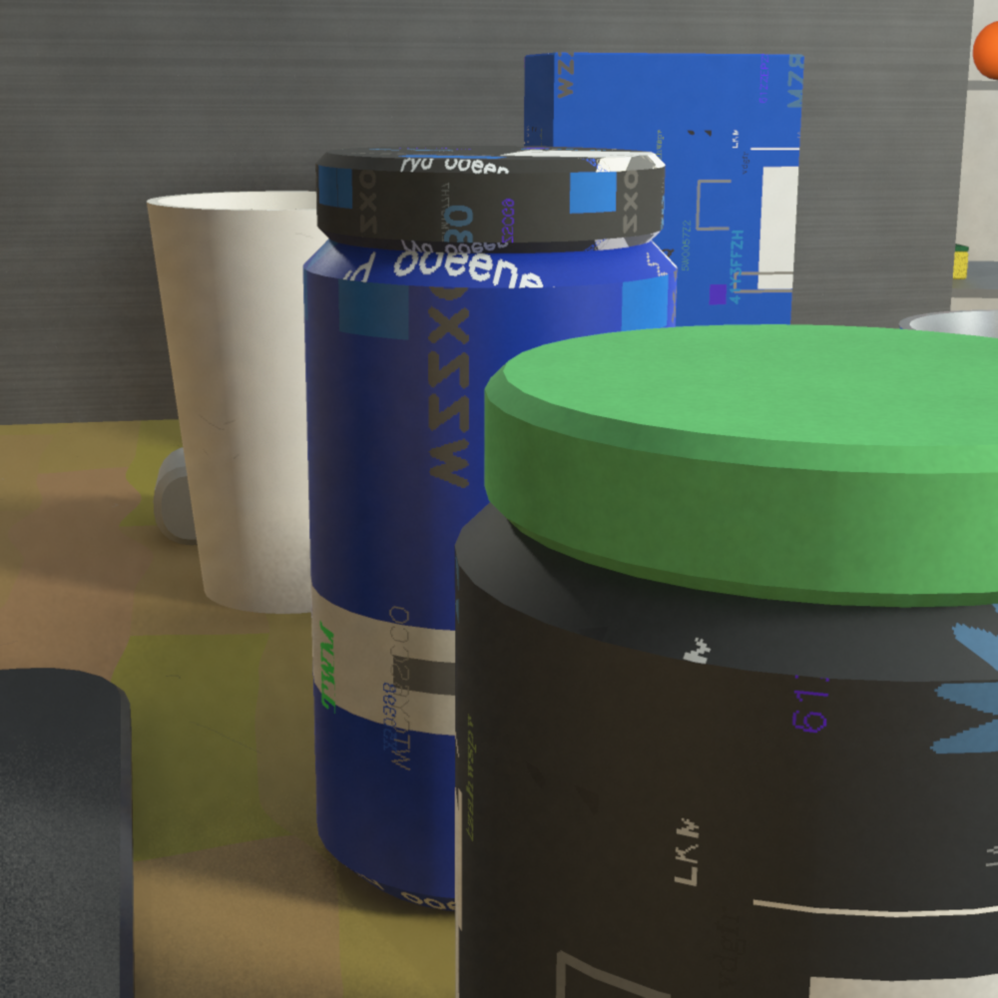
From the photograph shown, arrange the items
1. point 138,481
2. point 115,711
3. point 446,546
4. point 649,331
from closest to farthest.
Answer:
point 649,331 → point 446,546 → point 115,711 → point 138,481

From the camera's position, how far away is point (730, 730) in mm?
145

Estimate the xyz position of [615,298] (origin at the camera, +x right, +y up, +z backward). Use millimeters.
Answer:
(19, 33, -266)

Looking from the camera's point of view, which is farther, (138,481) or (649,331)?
(138,481)

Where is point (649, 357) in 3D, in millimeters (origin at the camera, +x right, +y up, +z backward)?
(17, 16, -185)

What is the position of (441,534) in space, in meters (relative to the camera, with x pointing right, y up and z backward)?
(-0.010, -0.006, -0.269)

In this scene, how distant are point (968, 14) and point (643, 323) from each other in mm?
660

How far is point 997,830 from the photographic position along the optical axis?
0.14 m

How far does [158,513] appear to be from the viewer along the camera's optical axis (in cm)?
51.7

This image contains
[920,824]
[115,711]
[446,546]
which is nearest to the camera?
[920,824]

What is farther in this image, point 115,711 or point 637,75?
point 637,75

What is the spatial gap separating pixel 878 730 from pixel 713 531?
23mm

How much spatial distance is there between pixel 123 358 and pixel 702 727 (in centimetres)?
70.2

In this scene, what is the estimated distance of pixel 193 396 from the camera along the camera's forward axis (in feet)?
1.46

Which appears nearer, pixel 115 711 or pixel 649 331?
pixel 649 331

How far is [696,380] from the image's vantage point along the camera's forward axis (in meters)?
0.17

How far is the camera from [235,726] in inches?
14.85

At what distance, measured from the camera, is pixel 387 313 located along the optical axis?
263 millimetres

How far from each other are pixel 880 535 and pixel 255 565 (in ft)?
1.08

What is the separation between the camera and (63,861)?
29.0 centimetres

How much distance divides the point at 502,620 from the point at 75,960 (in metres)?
0.13

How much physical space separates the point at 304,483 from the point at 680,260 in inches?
9.66

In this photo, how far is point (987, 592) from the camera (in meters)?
0.14
